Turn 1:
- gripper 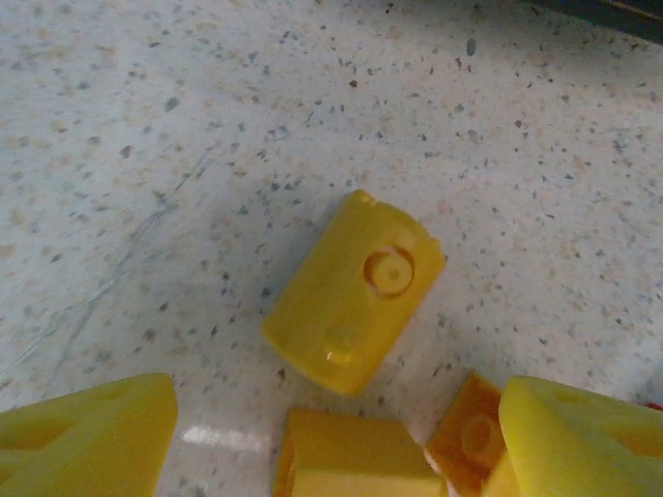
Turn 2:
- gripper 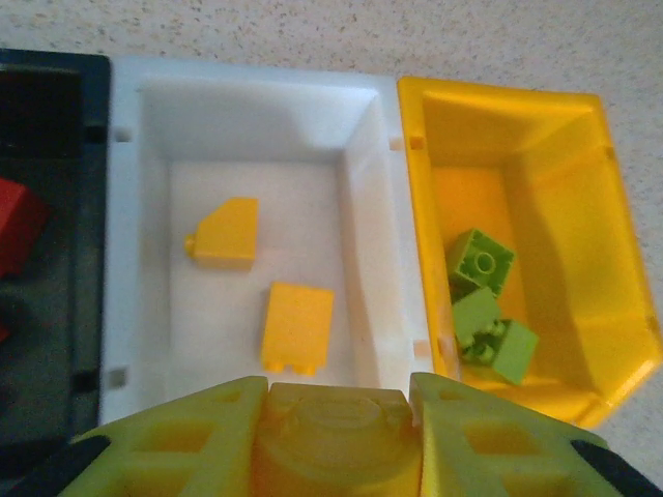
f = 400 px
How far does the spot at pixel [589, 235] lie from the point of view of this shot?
21.7 centimeters.
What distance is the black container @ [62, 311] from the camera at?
20.1 centimeters.
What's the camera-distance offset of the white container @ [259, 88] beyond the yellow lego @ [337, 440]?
10.1 centimeters.
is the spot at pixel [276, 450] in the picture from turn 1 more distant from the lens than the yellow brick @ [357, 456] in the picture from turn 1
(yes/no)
Yes.
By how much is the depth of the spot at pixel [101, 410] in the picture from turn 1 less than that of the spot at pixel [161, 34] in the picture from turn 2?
17.8 centimeters.
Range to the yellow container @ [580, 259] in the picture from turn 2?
22.4 centimeters.
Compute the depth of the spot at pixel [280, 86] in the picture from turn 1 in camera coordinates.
12.0 centimeters.
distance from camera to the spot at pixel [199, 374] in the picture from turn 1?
12.2 centimeters.
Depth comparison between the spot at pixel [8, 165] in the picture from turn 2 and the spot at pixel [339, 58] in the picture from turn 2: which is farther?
The spot at pixel [339, 58] in the picture from turn 2.
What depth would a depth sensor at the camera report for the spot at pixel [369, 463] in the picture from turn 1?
10.3 centimeters.
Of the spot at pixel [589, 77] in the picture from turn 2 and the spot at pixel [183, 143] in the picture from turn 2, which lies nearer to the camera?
The spot at pixel [183, 143] in the picture from turn 2.
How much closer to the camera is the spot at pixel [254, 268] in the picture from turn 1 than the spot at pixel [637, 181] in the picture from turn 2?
19.2 centimeters.
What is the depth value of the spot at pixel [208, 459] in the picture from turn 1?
12.4 centimeters.
